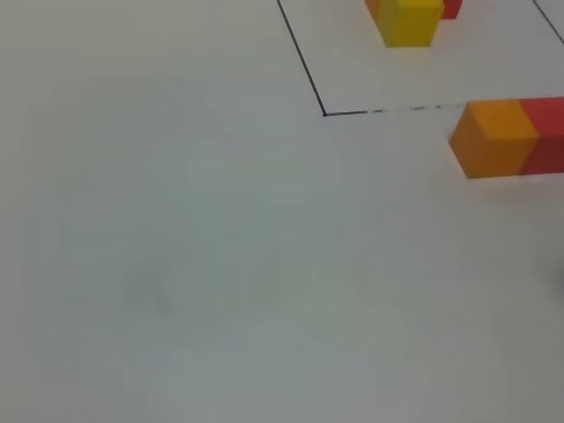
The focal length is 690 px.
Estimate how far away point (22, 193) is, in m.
0.464
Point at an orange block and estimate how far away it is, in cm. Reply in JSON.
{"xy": [493, 140], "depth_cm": 48.3}
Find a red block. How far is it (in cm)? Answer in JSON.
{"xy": [562, 131], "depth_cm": 48.7}
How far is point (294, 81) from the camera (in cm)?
56.3
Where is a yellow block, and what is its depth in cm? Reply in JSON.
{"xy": [407, 22], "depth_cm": 58.7}
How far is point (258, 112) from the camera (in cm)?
53.6
